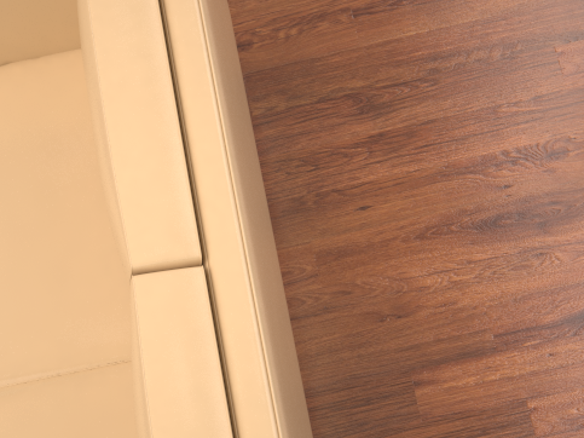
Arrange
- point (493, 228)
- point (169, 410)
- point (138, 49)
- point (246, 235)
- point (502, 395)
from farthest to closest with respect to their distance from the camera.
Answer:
point (493, 228) > point (502, 395) > point (138, 49) > point (246, 235) > point (169, 410)

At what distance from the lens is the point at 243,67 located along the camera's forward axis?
2.86 meters

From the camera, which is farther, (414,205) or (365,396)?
(414,205)

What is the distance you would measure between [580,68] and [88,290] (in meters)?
1.36

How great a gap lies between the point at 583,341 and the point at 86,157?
1.20 metres

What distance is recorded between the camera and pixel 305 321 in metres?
2.56

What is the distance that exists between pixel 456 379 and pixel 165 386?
0.99 m

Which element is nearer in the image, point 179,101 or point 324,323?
point 179,101

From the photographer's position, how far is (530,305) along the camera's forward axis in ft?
8.22

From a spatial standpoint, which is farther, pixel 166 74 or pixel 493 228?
pixel 493 228

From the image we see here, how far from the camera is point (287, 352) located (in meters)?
2.04

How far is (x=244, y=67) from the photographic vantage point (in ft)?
9.37

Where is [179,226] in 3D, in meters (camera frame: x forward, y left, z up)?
(1.79, 0.19, -0.01)

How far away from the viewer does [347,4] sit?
2888 mm

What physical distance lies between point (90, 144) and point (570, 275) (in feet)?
3.76

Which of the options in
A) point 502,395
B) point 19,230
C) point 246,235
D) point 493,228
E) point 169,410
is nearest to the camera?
point 169,410

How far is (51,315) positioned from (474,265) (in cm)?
101

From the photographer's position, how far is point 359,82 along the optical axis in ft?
9.17

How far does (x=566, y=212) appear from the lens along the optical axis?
2.59 m

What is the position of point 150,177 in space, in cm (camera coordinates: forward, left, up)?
(182, 24, 7)

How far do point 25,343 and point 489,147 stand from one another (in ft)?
4.02

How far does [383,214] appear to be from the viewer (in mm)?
2642

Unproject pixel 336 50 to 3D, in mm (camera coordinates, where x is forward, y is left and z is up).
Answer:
(2840, -116, 433)
